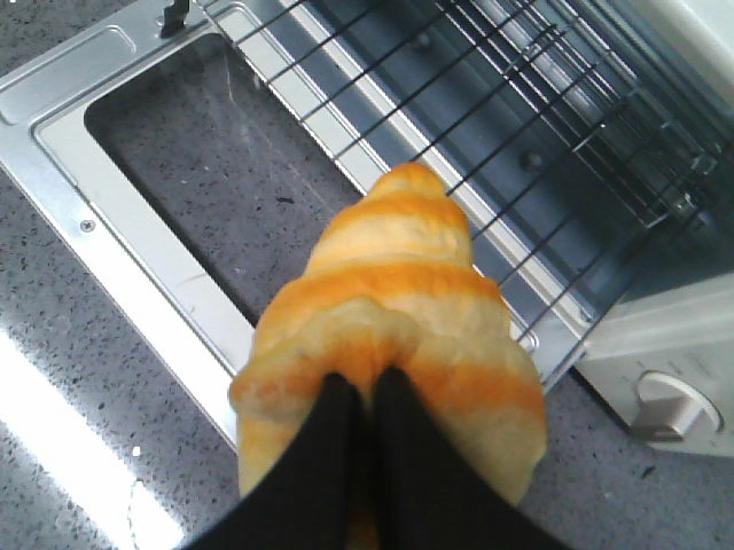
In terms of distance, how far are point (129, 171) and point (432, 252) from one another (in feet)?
0.75

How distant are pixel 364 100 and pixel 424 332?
217mm

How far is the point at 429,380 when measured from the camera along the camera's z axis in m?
0.11

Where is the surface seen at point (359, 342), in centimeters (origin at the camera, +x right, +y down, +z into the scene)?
(-0.2, 1.5, 11.0)

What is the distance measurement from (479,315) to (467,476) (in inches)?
2.07

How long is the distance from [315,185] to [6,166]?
5.99 inches

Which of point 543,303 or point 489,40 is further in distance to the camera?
point 489,40

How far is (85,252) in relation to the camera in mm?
257

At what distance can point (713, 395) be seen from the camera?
0.782 ft

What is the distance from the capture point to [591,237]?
0.32m

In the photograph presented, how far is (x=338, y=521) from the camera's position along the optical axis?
0.07 m

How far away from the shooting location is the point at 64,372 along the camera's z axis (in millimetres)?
275

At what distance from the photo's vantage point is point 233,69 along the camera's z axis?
337 millimetres

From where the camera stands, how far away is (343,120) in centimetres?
30.3

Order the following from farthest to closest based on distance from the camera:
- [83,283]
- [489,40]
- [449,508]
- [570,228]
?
[489,40] > [570,228] > [83,283] > [449,508]

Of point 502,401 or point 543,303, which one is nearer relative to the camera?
point 502,401

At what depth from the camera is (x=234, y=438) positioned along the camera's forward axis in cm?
25.1

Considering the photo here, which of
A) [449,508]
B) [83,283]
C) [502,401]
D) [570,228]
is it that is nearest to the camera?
[449,508]

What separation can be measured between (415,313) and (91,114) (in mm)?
234

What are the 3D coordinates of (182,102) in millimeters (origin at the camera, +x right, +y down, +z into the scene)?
(-108, -92, 323)

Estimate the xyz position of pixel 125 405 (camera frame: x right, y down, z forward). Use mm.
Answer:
(-120, 69, 277)

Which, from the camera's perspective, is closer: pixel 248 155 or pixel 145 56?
pixel 145 56

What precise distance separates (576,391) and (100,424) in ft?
0.86
